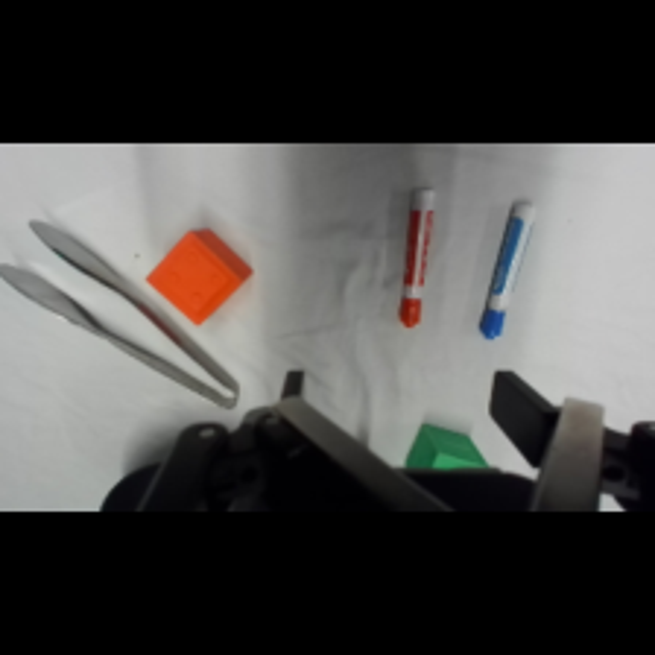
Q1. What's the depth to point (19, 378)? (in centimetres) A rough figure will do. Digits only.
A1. 37

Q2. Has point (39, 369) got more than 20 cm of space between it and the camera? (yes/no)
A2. yes

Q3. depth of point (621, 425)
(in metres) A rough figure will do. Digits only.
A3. 0.41

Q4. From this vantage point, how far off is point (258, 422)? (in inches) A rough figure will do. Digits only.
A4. 4

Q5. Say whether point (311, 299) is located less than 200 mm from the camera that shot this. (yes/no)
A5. no

